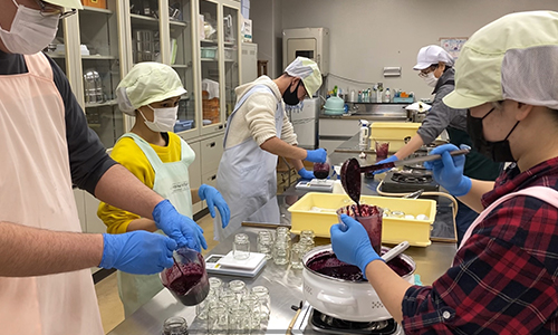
Input: What is the direct line distance between the blue rubber glove located at column 137, row 252 and the yellow plastic tray located at column 387, row 226? Answer in m.
Output: Approximately 0.81 m.
Input: Before I do anything, I need to know how wide the blue rubber glove located at column 137, row 252 is. Answer in m.
Output: Approximately 0.10 m.
Input: The ladle located at column 356, row 171 — how long is it? Answer in m.
Output: Approximately 0.36 m.
Input: Of the yellow plastic tray located at column 387, row 226 and the blue rubber glove located at column 137, row 252, which is a longer way from the camera?
Output: The yellow plastic tray.
Input: The yellow plastic tray located at column 387, row 226: how long? Answer in m.
Output: Approximately 0.45 m.
